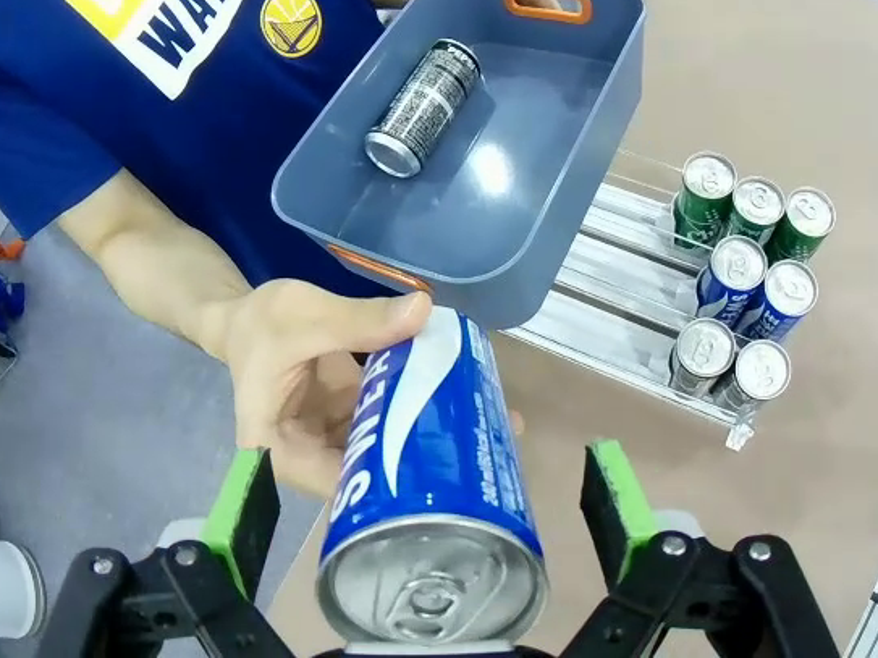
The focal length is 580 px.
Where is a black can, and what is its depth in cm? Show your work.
Pixel: (422, 109)
Opposite edges: (400, 91), (448, 125)
Span in pixels = √((448 − 400)² + (125 − 91)²) = 59 px
Actual span ≈ 4.7 cm
Distance from the camera = focal length × actual span / span in pixels = 580 × 4.7 / 59 = 46.2 cm
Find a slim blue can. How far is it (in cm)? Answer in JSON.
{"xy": [736, 270], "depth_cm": 45.3}
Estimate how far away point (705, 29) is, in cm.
72.1
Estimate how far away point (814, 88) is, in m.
0.641
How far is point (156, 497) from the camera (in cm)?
165.5
